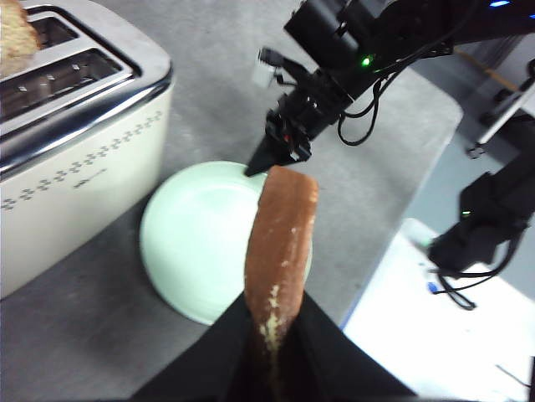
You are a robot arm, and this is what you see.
Before grasping, the arm should get the toaster into the image centre. Should the camera yaw left or right?

left

Suppose the left side of the image were blacked out. Would the toaster be hidden?

yes

